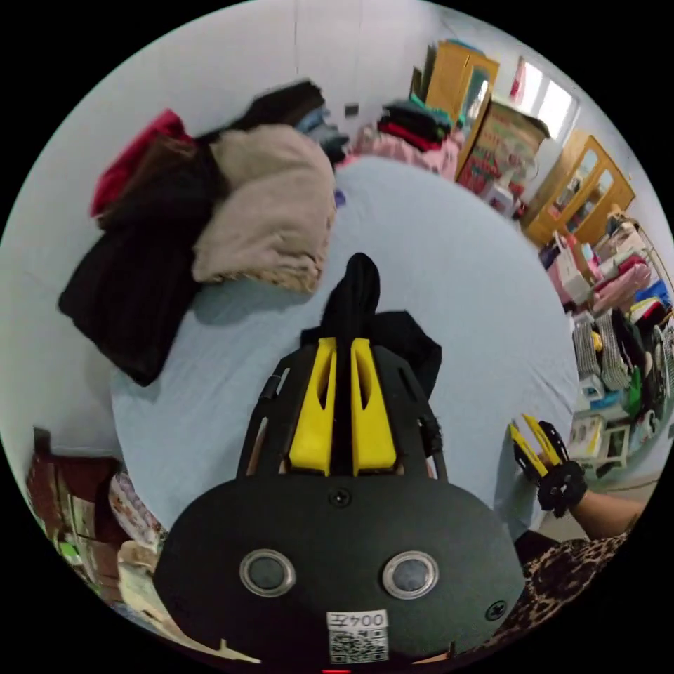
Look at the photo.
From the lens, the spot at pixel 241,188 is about twenty-nine centimetres away.
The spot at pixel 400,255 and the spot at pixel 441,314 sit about seventeen centimetres from each other.
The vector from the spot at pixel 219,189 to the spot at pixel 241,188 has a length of five centimetres.
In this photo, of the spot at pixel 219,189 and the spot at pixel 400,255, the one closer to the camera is the spot at pixel 219,189.
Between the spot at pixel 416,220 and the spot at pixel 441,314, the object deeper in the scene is the spot at pixel 416,220.
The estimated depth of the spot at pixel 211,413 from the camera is thirty centimetres.
